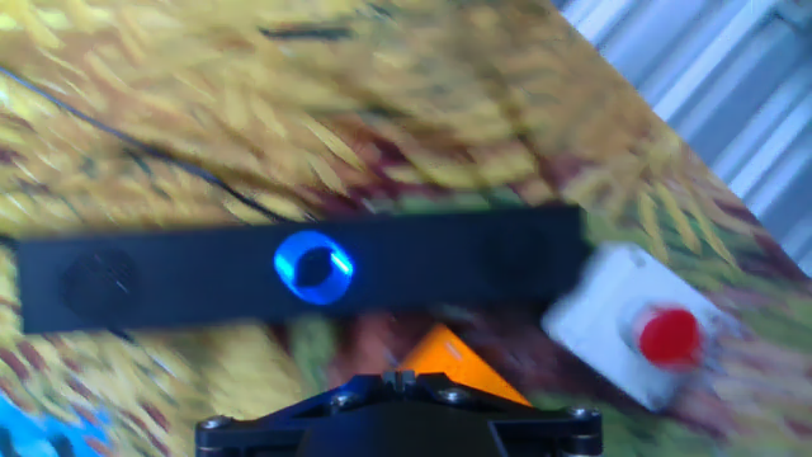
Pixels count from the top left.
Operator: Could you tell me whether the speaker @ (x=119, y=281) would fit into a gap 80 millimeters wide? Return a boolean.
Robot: true
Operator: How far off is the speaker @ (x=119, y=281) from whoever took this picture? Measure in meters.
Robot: 0.319 meters
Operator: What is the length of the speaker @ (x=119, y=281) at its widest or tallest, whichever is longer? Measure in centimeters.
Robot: 32.3 centimeters
